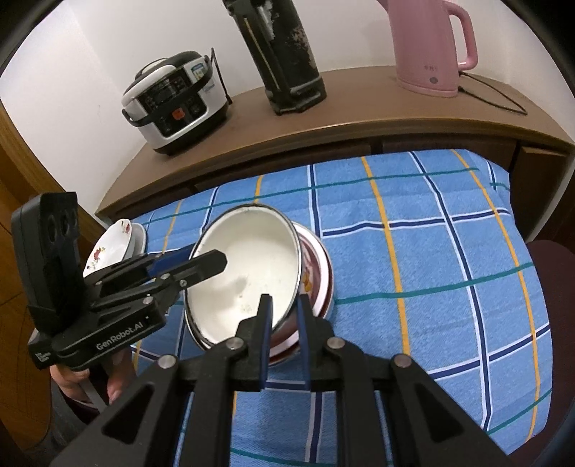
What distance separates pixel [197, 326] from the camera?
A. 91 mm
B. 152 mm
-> B
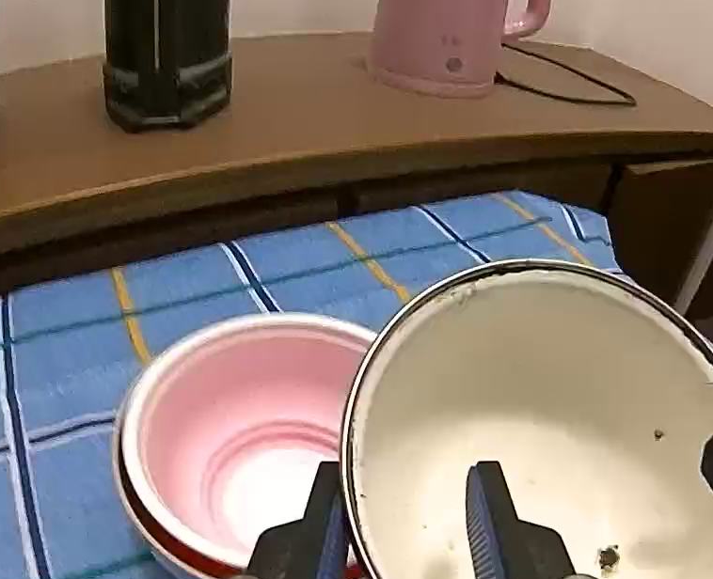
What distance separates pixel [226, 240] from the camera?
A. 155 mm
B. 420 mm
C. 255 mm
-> B
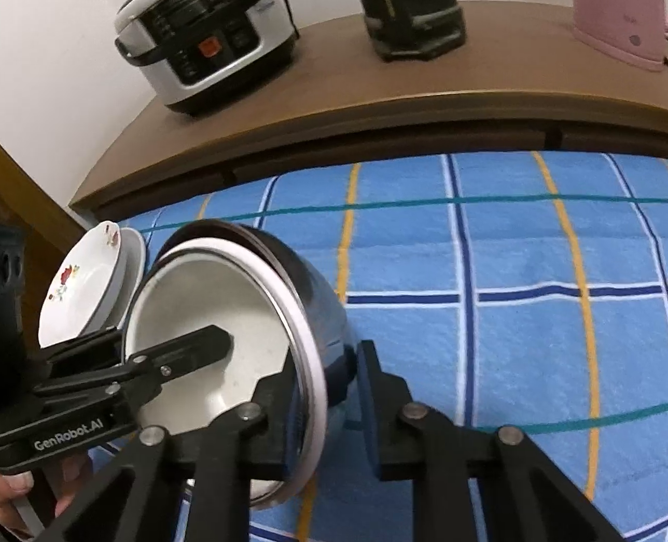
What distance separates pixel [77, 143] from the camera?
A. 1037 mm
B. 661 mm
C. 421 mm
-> C
